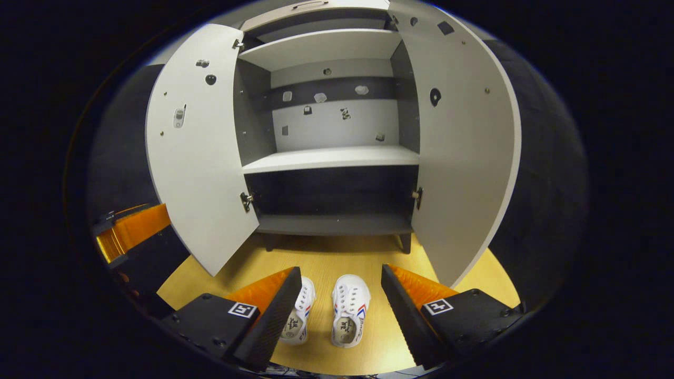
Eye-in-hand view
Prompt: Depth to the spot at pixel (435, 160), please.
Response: It's about 27.9 cm away.

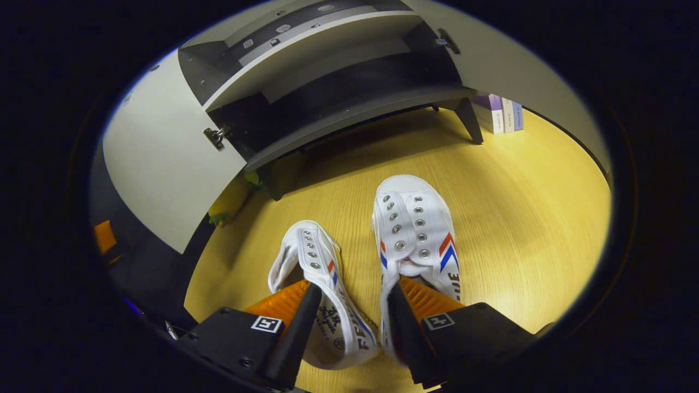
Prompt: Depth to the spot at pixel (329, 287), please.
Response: It's about 12.9 cm away.

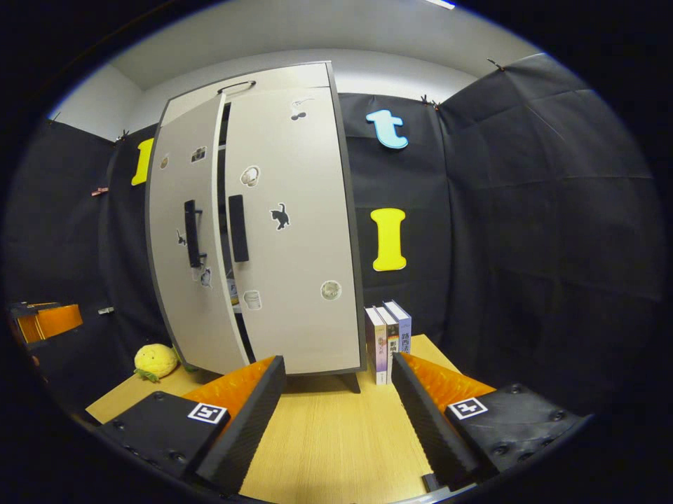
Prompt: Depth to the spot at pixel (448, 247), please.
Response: It's about 105.4 cm away.

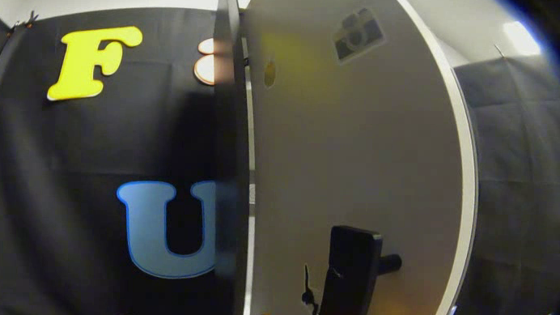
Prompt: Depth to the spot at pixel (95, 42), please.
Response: It's about 61.4 cm away.

